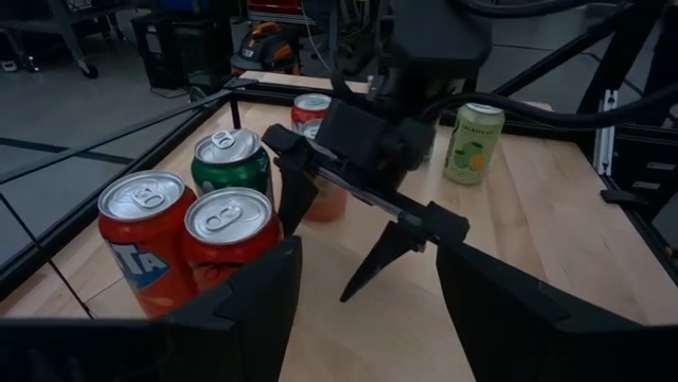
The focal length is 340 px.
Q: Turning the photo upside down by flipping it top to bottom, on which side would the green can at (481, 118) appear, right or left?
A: right
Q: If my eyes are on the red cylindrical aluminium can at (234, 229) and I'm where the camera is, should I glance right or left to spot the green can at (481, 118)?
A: right
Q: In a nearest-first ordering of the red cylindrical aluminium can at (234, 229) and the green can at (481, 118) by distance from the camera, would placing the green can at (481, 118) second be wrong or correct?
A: correct
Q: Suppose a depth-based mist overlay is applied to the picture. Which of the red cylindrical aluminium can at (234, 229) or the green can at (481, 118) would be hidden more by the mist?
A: the green can
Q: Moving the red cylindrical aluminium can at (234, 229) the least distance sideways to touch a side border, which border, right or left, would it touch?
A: left
